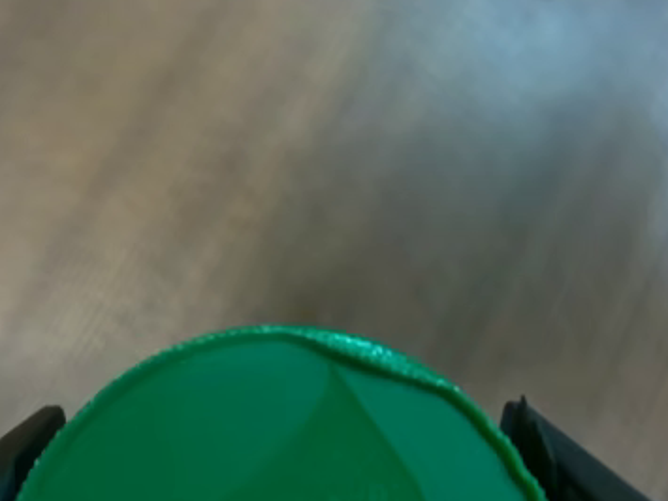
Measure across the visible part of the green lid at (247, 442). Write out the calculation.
Physical size ≈ 5.4 cm
Edges: (51, 442), (508, 442)
Size in pixels = 508 − 51 = 457 px
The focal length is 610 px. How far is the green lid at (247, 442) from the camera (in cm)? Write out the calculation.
Depth = focal length × physical size ÷ size in pixels = 610 × 5.4 ÷ 457 = 7.2 cm
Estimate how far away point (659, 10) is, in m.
0.226
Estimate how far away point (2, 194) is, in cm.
20.9
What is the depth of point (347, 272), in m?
0.206
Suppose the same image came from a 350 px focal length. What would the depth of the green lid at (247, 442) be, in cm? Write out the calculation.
Depth = focal length × physical size ÷ size in pixels = 350 × 5.4 ÷ 457 = 4.1 cm
